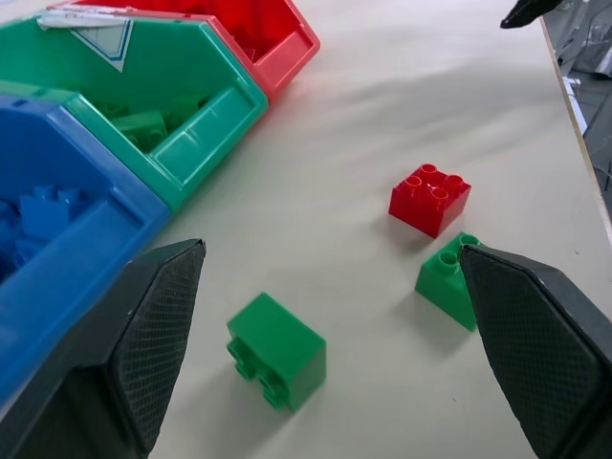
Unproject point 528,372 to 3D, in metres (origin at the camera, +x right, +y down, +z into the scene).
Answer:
(0.043, 0.027, 0.072)

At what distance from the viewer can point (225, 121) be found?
229 millimetres

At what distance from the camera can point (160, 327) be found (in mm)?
72

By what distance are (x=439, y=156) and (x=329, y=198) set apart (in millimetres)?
85

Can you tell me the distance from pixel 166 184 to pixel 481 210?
0.172 m

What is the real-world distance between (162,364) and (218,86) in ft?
0.742

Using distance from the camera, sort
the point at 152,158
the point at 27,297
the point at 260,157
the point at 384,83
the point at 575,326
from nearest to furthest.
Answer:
the point at 575,326 < the point at 27,297 < the point at 152,158 < the point at 260,157 < the point at 384,83

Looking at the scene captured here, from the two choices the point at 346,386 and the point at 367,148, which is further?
the point at 367,148

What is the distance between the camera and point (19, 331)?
128mm

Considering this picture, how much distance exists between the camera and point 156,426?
7.0 centimetres

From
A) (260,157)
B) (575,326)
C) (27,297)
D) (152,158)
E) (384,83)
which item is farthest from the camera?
(384,83)

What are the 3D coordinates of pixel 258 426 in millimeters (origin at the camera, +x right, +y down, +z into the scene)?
(-17, 72, 138)

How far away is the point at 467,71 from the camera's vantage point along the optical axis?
346mm

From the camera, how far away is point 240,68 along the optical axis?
0.250 meters

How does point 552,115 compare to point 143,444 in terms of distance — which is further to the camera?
point 552,115

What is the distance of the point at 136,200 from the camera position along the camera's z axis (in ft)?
0.563

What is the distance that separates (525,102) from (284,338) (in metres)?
0.287

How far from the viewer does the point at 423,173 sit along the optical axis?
0.684 feet

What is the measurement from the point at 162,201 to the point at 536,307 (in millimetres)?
162

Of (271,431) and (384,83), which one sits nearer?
(271,431)

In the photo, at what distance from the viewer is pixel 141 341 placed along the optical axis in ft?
0.210

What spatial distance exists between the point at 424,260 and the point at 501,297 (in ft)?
0.364

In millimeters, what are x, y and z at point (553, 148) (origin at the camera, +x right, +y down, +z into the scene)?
(168, -56, 253)
